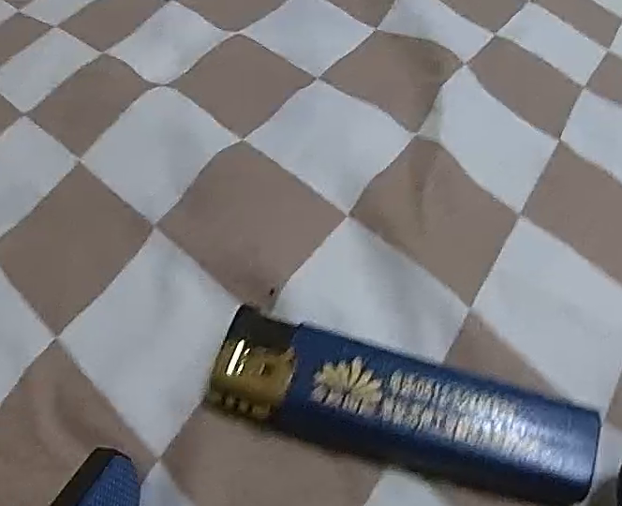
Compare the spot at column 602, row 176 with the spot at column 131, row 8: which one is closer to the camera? spot at column 602, row 176
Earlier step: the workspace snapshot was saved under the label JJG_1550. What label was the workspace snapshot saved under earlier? The workspace snapshot was saved under the label JJG_1550.
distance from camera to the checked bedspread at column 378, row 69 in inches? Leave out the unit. 7.2
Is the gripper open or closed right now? It looks open, with its tips apart at the bottom edge and nothing held between them.
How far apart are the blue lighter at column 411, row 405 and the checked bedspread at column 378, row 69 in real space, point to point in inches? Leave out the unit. 4.6
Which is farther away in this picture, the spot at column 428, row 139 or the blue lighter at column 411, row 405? spot at column 428, row 139
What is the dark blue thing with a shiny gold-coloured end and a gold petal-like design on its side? A lighter
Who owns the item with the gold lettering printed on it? I can't tell from the photo who owns it.
